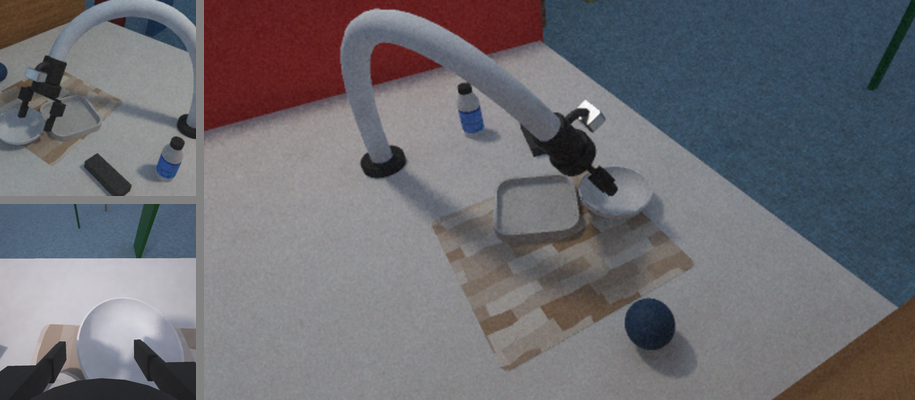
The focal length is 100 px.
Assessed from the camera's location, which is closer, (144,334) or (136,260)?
(144,334)

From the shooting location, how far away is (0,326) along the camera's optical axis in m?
0.19

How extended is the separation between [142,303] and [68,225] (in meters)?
2.50

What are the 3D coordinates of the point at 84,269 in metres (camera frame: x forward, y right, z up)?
(0.258, -0.034, 0.083)

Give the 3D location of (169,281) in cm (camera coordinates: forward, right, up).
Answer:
(22.4, 15.9, 4.6)

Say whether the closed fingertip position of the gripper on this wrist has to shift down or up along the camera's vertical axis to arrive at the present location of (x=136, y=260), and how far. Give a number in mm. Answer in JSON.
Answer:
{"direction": "up", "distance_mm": 165}

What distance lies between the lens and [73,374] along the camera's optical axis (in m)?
0.14

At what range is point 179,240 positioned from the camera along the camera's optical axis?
1523 mm

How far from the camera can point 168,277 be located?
9.09 inches

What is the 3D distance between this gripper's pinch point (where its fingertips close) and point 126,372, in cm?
5.8

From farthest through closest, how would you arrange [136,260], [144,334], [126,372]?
[136,260] > [144,334] > [126,372]

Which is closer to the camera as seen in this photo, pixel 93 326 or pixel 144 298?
pixel 93 326

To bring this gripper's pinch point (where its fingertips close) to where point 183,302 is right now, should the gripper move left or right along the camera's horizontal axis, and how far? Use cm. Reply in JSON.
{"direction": "right", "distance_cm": 16.4}

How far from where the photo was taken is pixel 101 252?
1456mm

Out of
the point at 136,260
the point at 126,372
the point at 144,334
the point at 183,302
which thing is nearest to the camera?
the point at 126,372

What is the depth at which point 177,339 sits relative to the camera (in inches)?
4.98

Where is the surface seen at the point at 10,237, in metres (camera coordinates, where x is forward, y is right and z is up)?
(1.855, -1.623, 1.195)

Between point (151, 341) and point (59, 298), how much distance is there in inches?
7.39

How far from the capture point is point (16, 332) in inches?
7.08

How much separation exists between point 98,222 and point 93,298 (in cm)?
241.3

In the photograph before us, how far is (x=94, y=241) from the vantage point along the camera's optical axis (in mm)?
1623

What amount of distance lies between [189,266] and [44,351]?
0.36 meters

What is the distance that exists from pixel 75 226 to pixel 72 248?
31.15 inches

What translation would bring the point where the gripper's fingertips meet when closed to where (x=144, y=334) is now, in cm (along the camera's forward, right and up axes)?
(4.5, 7.2, 0.3)

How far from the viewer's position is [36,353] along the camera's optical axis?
6.24 inches

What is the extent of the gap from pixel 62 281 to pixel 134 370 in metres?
0.22
